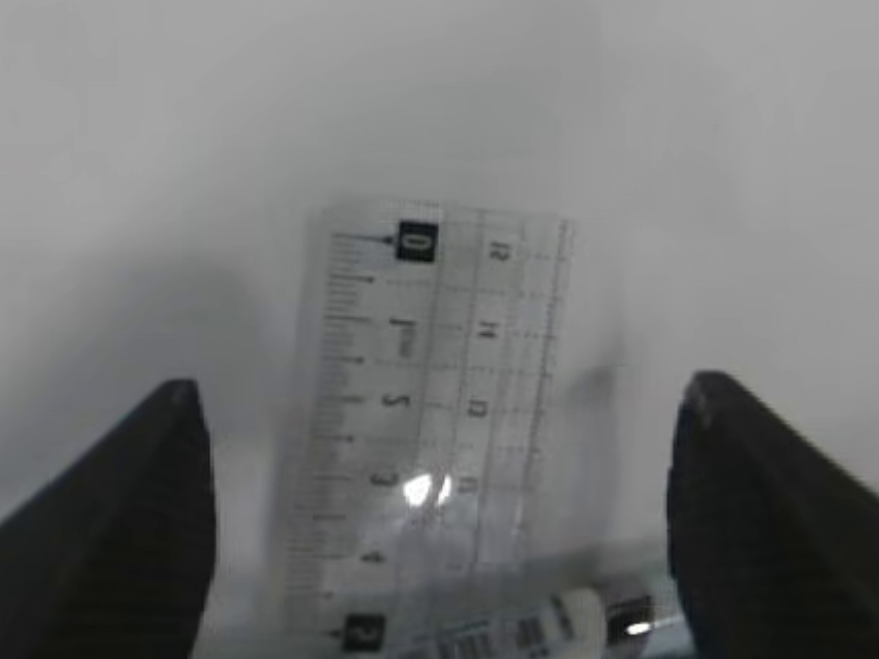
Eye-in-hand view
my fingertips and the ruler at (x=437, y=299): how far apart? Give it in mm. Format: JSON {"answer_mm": 18}
